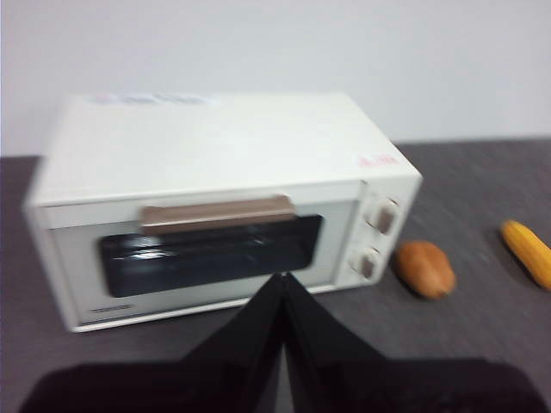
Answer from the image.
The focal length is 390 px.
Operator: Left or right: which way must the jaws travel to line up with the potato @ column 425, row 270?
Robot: right
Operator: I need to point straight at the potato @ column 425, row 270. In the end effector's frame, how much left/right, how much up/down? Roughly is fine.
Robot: right 19 cm / down 19 cm
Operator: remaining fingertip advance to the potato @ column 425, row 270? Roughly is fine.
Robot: 35 cm
